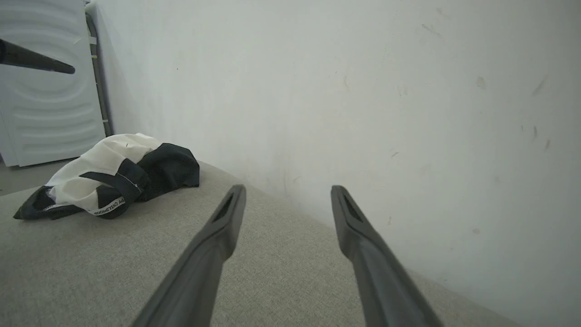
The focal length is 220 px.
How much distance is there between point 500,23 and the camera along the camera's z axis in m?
0.257

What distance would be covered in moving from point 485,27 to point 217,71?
584mm

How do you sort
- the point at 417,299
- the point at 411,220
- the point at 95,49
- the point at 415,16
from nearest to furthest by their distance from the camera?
1. the point at 417,299
2. the point at 415,16
3. the point at 411,220
4. the point at 95,49

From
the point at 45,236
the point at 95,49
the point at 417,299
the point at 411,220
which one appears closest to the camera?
the point at 417,299

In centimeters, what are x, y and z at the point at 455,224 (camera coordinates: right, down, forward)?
(26.0, 9.7, 34.1)

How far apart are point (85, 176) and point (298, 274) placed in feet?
1.058

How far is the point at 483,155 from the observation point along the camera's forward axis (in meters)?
0.300

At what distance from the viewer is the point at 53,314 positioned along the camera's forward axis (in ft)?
0.590

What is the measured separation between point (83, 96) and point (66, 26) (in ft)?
1.151

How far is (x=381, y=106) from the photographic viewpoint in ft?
1.225

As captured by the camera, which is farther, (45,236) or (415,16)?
(415,16)

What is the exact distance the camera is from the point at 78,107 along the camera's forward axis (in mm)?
1200

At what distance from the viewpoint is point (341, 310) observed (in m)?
0.220

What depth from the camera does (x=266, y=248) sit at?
0.947 ft

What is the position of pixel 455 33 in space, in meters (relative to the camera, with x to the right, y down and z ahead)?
(0.224, -0.172, 0.288)

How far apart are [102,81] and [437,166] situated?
1.763 metres

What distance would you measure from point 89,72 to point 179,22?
894 millimetres

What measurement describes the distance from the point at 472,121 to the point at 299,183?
340 mm

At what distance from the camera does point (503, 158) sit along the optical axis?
0.287 meters

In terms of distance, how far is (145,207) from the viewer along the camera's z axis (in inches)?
13.34

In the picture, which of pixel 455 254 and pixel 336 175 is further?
pixel 336 175

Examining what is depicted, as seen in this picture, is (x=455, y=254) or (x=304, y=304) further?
(x=455, y=254)

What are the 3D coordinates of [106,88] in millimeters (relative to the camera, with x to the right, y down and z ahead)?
(-1082, -439, 1312)
